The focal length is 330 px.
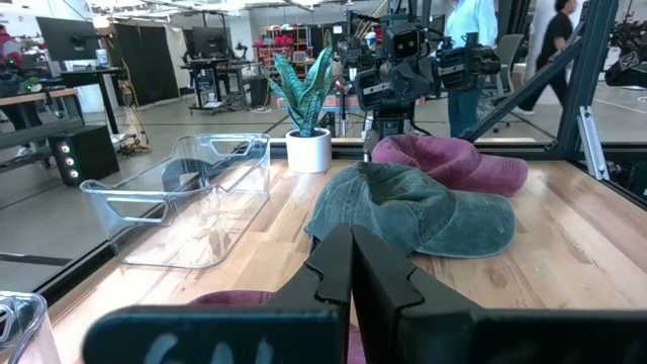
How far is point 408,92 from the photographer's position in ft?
1.730

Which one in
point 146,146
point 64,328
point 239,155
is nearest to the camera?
point 64,328

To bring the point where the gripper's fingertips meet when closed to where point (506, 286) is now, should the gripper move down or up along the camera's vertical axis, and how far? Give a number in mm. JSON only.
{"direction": "down", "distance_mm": 85}

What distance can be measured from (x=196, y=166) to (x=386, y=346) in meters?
0.536

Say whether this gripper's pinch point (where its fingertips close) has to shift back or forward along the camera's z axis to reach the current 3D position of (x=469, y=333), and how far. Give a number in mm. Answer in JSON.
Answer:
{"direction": "back", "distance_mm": 71}

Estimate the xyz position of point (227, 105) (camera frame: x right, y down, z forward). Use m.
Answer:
(-1.308, -1.058, 4.363)

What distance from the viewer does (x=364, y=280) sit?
3.25 inches

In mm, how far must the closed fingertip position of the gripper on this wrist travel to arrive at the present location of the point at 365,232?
12

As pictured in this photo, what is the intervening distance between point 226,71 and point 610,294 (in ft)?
14.786

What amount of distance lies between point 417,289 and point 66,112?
12.051ft

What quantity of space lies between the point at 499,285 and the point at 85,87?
157.86 inches

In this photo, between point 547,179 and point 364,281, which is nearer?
point 364,281

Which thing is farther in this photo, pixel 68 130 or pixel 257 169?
pixel 68 130

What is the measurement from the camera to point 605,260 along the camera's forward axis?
36.0 centimetres

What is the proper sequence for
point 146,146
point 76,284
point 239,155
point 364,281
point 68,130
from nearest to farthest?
1. point 364,281
2. point 76,284
3. point 239,155
4. point 68,130
5. point 146,146

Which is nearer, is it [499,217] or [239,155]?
[499,217]

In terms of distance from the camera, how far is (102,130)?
268.3 cm

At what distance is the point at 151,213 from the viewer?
37.2 cm

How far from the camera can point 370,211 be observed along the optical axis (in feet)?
1.266

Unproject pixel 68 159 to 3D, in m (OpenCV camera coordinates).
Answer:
(-2.008, -0.200, 2.523)

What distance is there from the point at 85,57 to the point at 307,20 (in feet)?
7.798

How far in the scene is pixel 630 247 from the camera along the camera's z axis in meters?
0.377

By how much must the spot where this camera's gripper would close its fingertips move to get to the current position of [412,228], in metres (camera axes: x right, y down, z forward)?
(0.089, 0.030, 0.264)

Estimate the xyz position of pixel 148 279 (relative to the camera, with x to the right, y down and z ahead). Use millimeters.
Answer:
(-211, 112, 385)

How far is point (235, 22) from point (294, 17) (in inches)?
30.37

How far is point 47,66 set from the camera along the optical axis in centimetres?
273.5

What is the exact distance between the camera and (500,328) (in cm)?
3.5
